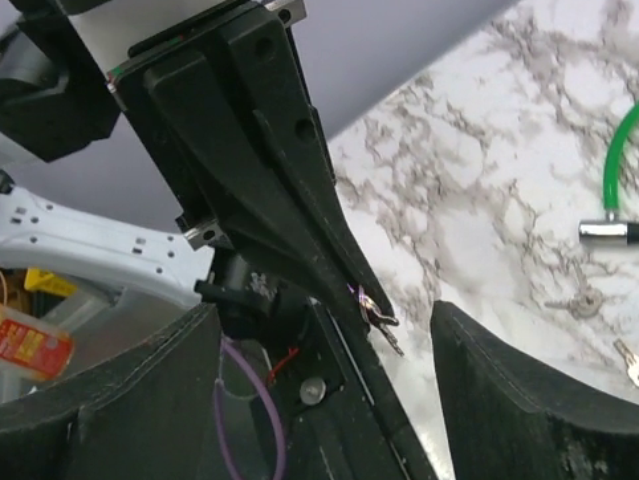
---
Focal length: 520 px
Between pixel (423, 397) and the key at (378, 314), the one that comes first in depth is the key at (378, 314).
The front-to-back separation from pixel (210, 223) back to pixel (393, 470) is 218 mm.
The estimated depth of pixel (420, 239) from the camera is 572 mm.
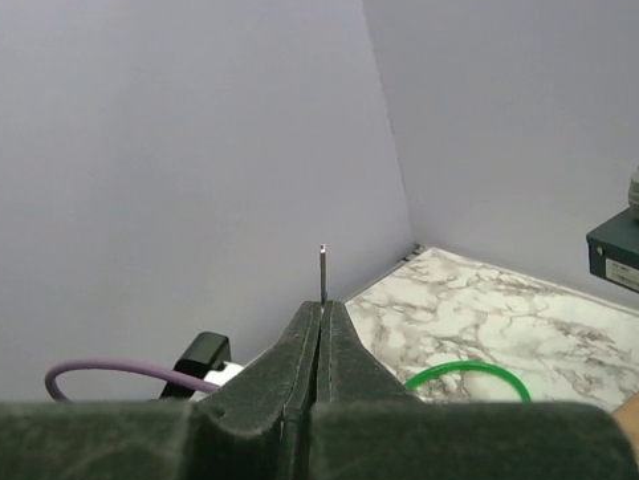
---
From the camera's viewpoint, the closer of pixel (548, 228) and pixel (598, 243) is pixel (598, 243).
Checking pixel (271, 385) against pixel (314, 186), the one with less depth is pixel (271, 385).
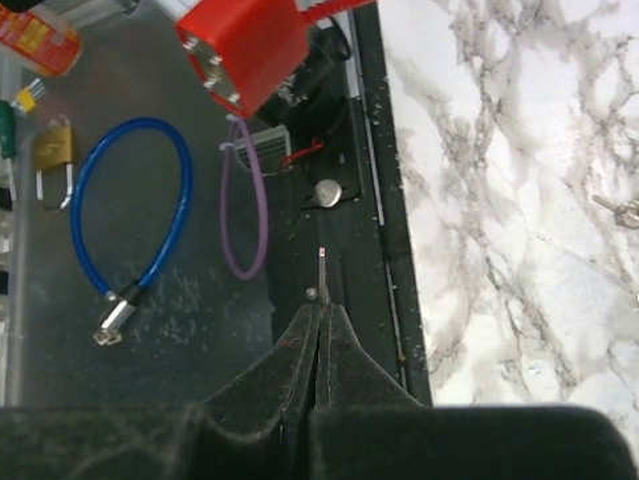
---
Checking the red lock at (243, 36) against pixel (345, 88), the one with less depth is the red lock at (243, 36).
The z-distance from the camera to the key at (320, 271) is 513 mm.
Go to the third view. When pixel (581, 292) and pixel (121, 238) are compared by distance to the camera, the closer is pixel (581, 292).
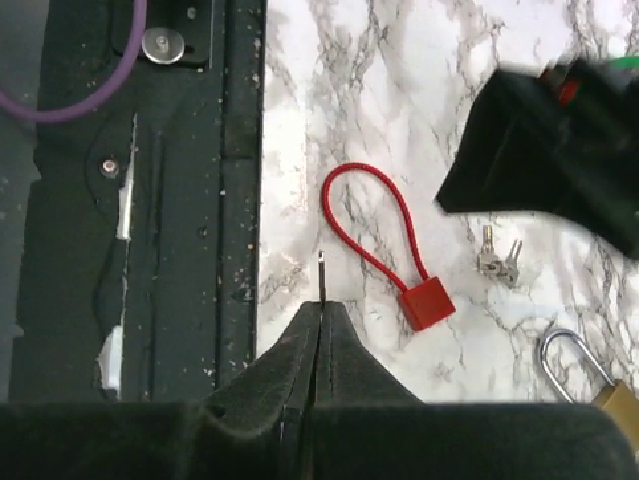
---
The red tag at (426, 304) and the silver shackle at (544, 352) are 110 mm apart.
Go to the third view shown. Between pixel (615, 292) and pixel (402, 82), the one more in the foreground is pixel (615, 292).
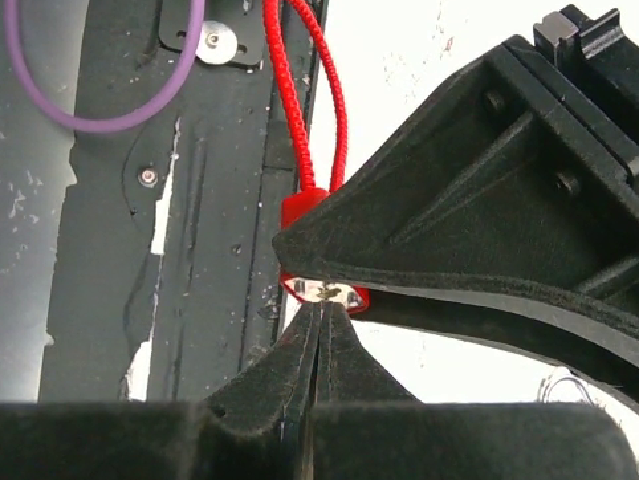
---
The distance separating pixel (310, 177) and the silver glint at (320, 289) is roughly 38 mm.
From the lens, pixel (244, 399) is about 80 mm away.
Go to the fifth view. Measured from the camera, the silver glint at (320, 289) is 158 mm away.
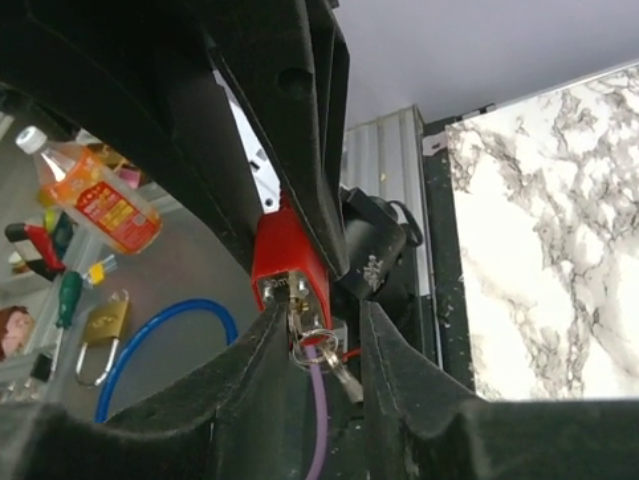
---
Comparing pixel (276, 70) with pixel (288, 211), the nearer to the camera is pixel (276, 70).
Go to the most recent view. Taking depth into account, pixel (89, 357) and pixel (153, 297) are 105 mm apart.
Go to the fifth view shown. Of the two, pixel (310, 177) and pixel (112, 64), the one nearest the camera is pixel (310, 177).
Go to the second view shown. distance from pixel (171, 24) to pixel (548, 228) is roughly 668 mm
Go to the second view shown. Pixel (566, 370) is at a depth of 710 mm.
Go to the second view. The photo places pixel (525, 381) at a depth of 713 mm.
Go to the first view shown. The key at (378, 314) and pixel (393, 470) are 317 mm apart.
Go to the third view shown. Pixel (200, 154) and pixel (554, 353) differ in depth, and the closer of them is pixel (554, 353).
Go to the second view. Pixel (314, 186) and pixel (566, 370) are 525 mm apart.
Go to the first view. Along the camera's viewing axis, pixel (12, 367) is 738 mm out.
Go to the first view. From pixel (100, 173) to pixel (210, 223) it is 547 mm.
